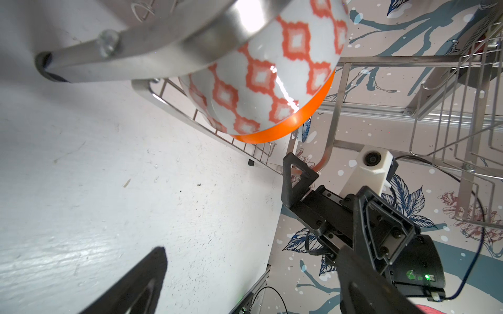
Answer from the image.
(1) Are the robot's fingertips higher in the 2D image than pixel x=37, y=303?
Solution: yes
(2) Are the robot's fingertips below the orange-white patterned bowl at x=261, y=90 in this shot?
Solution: yes
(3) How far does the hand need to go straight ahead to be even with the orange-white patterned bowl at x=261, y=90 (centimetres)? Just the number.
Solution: 3.0
